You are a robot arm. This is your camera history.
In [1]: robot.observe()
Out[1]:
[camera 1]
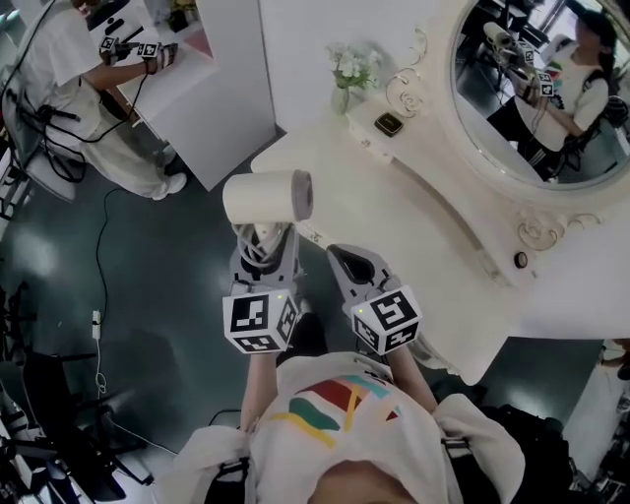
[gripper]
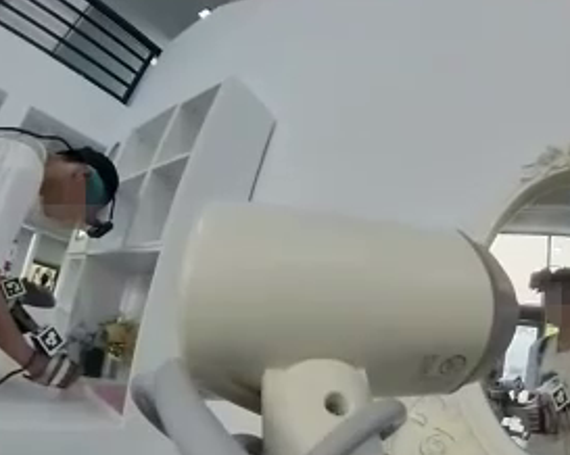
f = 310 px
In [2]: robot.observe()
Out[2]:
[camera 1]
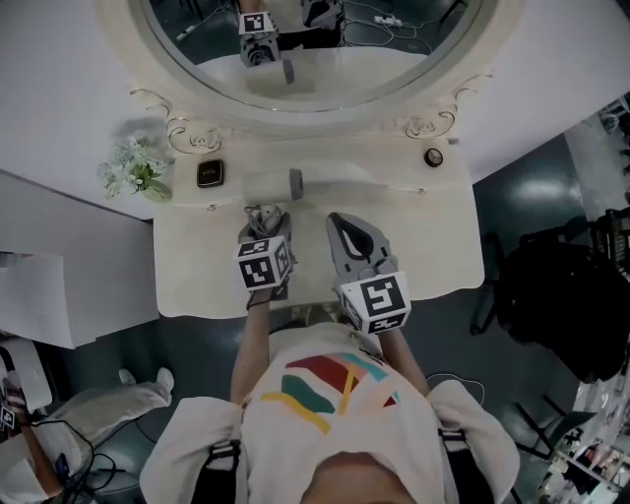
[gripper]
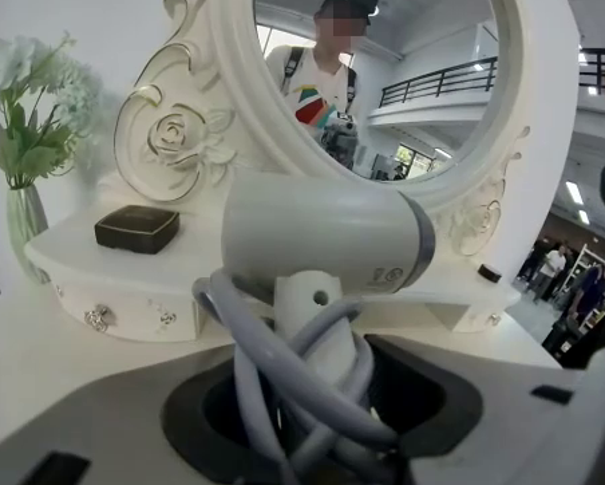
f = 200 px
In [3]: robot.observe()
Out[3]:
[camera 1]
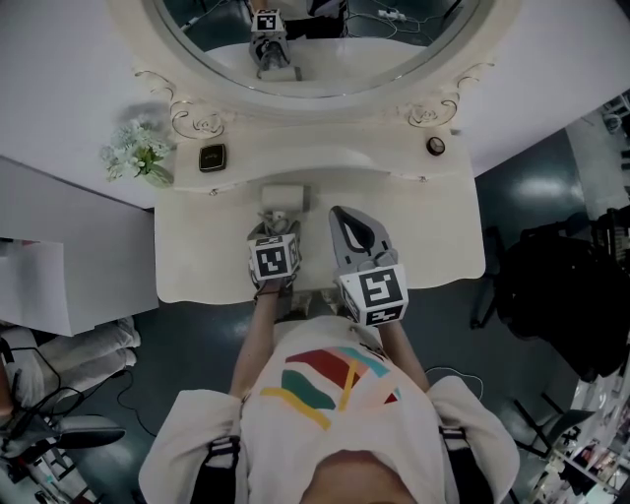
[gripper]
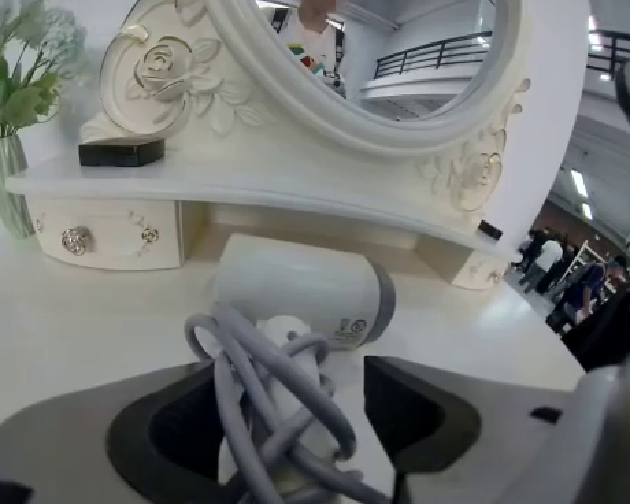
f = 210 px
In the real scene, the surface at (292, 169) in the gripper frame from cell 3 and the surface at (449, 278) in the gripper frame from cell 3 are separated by thirty centimetres, point to point.
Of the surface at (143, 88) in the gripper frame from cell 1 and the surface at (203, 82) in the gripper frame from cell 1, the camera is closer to the surface at (203, 82) in the gripper frame from cell 1.
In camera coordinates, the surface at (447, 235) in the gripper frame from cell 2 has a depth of thirty-two centimetres.
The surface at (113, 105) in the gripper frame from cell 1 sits two hundred seventy-five centimetres from the camera.
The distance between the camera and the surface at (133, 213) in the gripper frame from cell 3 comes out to thirteen centimetres.
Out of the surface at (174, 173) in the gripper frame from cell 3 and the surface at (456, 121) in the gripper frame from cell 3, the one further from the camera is the surface at (456, 121) in the gripper frame from cell 3.
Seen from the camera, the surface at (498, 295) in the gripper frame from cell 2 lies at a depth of twenty-six centimetres.
